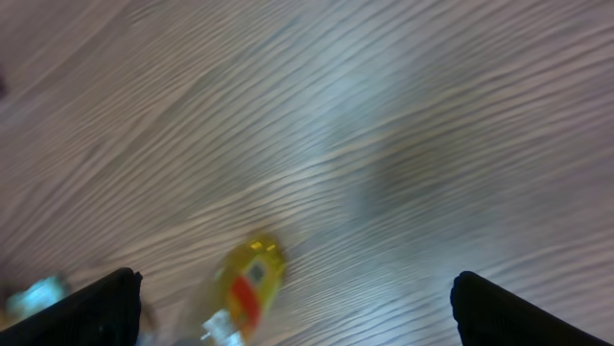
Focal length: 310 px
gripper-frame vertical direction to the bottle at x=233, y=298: down
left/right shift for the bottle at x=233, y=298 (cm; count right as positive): -5.4
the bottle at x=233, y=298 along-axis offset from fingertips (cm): 10.1
